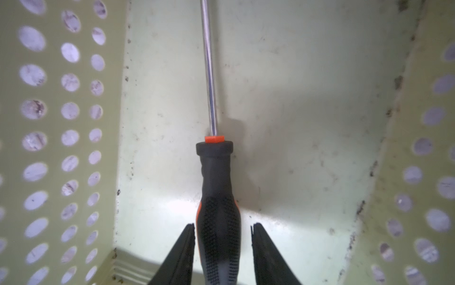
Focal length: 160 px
1. What is the lateral distance, with direction, from the gripper tips to the screwdriver seen at 218,216?
2 mm left
2. what's the in-plane offset to the pale yellow-green bin seen at 61,123 from the tool tip's line
89 mm left, 55 mm up
3. depth of the pale yellow-green bin seen at 61,123
89 mm
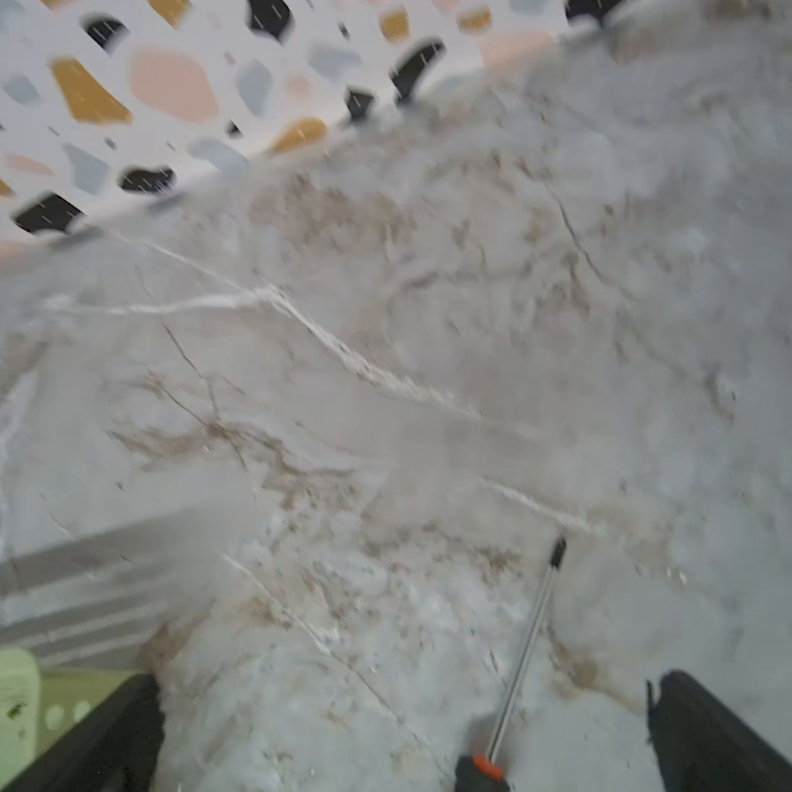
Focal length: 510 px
4. What is the lateral distance, with direction, from the gripper tips to the screwdriver seen at 512,684?
53 mm right
5. depth of the screwdriver seen at 512,684
246 mm
